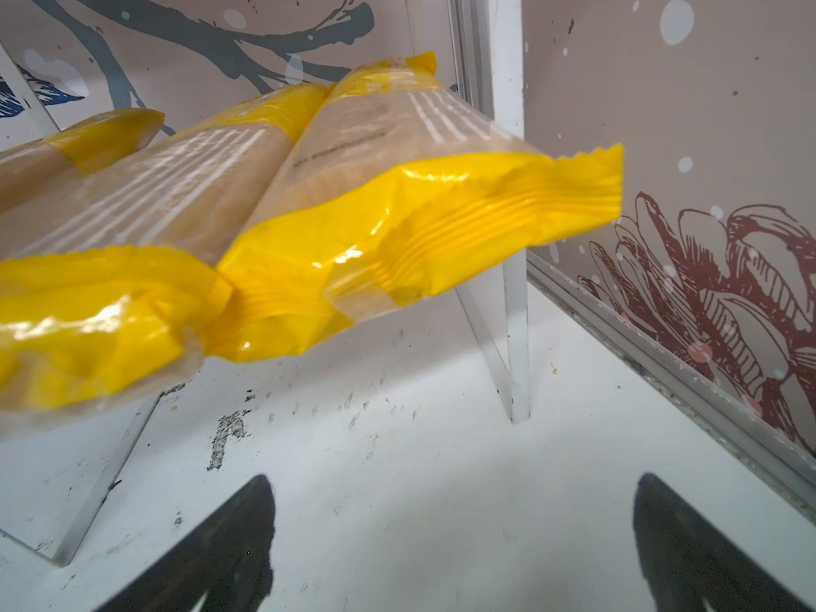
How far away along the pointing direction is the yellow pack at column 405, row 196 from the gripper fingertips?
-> 0.5 in
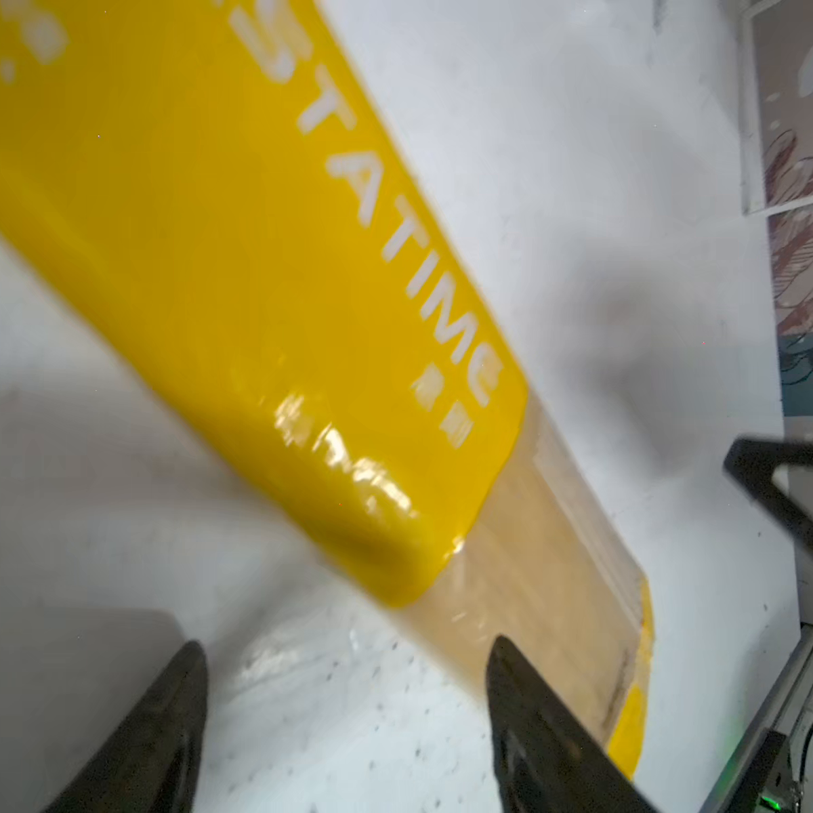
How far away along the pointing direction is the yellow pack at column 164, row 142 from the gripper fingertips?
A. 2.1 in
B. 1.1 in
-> B. 1.1 in
